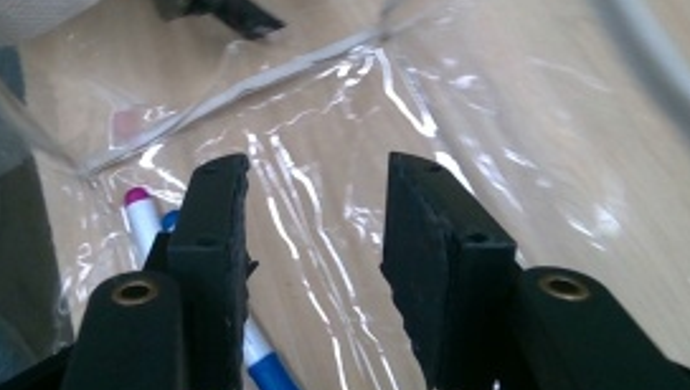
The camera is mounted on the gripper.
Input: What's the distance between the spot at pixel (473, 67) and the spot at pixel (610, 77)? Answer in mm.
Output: About 79 mm.
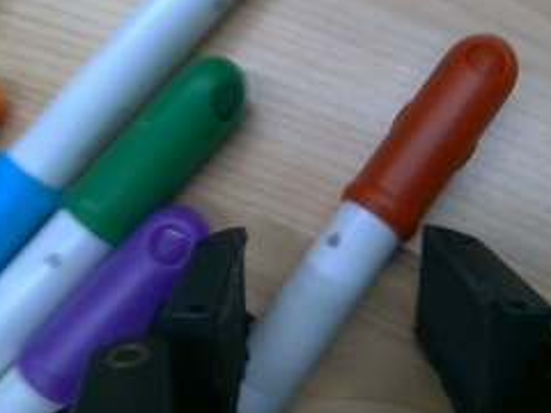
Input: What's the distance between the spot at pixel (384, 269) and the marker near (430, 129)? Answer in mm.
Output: About 32 mm.
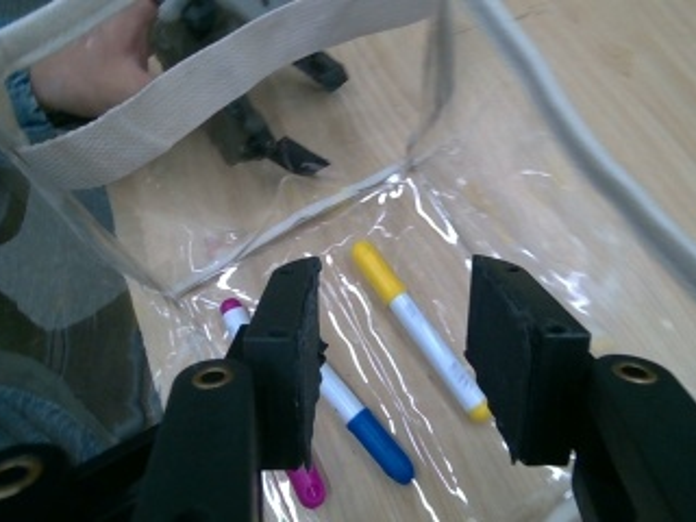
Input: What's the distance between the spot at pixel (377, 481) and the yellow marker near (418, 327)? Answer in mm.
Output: About 94 mm.
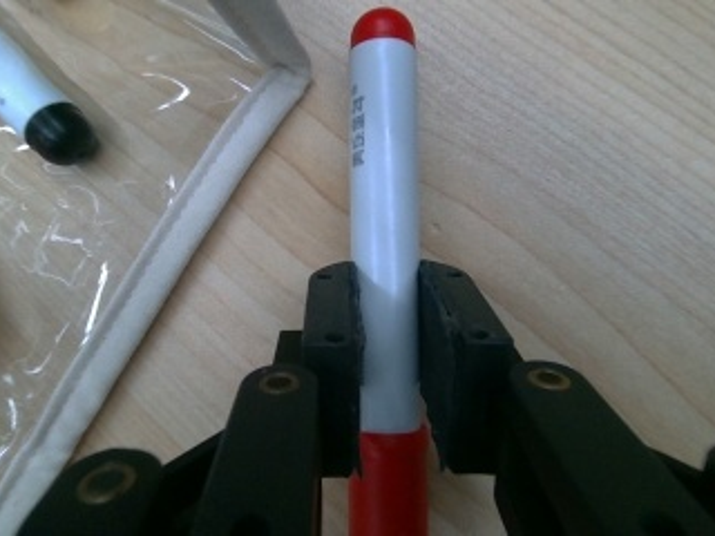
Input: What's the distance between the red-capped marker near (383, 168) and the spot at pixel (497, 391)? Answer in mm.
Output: About 42 mm.
